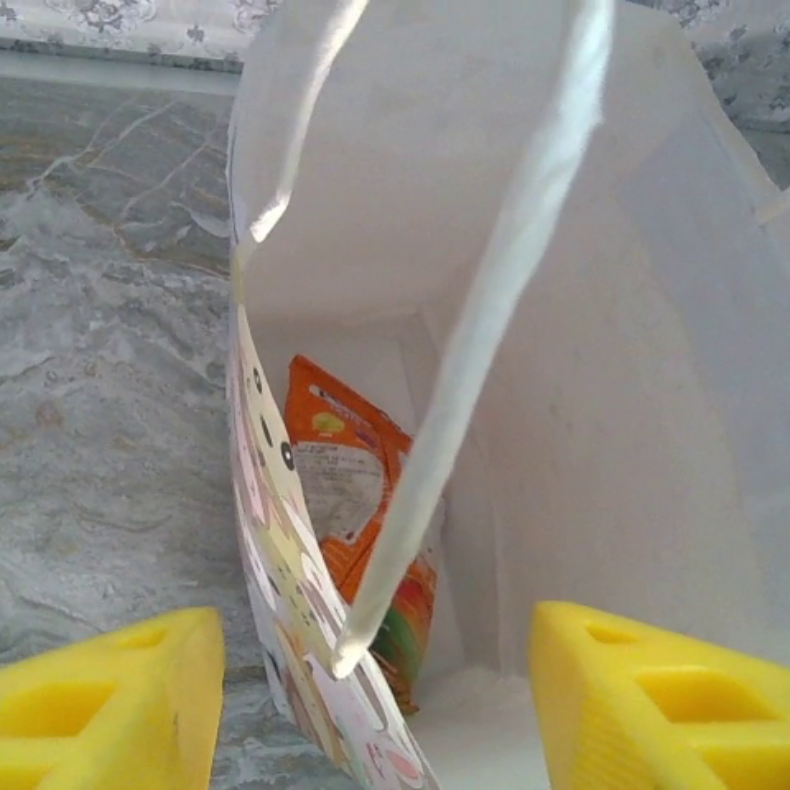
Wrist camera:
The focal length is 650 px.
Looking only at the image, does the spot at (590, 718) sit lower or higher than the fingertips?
Lower.
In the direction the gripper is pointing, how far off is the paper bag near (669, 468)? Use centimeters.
13.7 centimeters.
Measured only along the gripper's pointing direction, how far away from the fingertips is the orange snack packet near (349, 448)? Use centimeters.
23.0 centimeters.
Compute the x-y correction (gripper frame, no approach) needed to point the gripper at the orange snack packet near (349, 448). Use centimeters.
Left 1.1 centimeters, down 10.2 centimeters.
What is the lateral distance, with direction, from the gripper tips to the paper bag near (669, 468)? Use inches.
Right 4.4 inches.
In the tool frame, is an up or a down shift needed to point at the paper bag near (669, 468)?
Down.
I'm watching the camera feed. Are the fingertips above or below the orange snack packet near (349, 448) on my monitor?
Below.
